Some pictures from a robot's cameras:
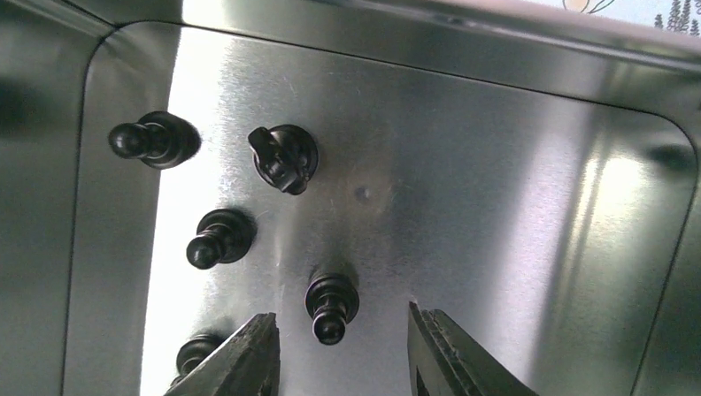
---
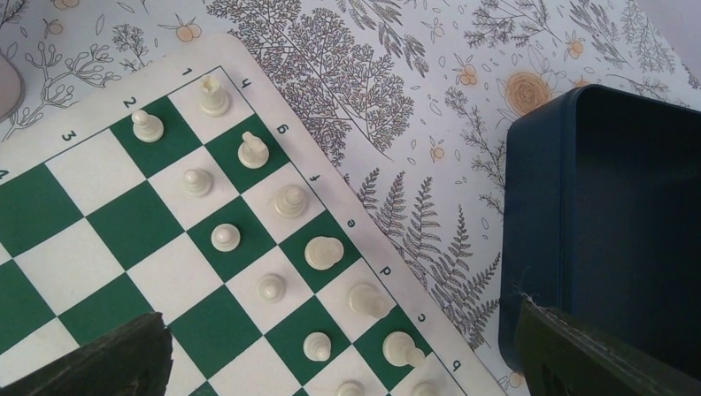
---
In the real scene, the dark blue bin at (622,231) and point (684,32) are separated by 205 mm, point to point.
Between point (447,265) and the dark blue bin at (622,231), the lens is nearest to point (447,265).
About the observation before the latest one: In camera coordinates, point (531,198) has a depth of 113 mm.
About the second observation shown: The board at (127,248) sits 204 mm from the camera.
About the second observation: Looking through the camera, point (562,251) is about 211 mm away.
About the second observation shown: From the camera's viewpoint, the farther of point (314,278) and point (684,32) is point (684,32).
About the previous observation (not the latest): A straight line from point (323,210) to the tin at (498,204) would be 52 mm long.
